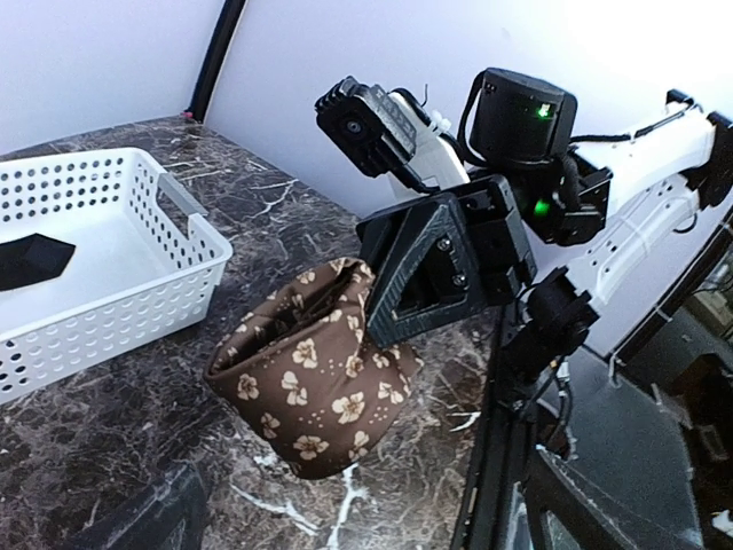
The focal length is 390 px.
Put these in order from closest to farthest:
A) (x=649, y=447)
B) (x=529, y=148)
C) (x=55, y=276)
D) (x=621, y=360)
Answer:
(x=529, y=148)
(x=55, y=276)
(x=649, y=447)
(x=621, y=360)

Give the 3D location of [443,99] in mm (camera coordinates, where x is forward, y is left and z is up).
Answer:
(601, -146, 297)

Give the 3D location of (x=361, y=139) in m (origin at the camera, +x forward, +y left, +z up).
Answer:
(0.198, -0.002, 0.072)

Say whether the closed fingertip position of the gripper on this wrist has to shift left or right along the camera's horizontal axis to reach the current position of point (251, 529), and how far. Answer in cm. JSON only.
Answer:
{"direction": "left", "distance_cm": 7.5}

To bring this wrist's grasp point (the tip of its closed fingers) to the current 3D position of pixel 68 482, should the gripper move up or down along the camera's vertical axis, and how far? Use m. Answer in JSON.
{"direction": "down", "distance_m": 0.083}

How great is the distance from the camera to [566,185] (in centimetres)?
26.0

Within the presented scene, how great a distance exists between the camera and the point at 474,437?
1.261 ft

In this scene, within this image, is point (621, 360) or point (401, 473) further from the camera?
point (621, 360)

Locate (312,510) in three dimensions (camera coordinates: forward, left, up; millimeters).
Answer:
(257, 33, -174)

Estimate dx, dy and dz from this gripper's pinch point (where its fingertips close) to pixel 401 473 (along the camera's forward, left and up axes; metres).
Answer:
(0.223, -0.037, -0.119)

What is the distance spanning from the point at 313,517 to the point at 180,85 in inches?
30.99

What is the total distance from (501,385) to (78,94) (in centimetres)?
75.9

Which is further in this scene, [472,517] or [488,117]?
[472,517]

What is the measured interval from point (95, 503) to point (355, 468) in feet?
0.673

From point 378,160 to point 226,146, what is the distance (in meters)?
0.553

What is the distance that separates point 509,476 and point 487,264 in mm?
277

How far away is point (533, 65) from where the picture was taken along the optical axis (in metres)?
0.521

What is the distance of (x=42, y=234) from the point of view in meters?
0.319

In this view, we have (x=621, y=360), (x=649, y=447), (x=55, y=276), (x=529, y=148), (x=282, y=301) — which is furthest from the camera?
(x=621, y=360)

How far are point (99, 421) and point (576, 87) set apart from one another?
28.57 inches

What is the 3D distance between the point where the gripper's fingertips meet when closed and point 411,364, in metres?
0.086

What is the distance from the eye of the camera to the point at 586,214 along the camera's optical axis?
0.270 metres

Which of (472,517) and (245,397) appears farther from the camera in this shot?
(472,517)

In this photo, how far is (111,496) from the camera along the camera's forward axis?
0.646ft

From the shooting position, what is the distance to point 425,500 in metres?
0.301

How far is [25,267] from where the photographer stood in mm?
279

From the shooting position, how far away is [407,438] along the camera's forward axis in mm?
350
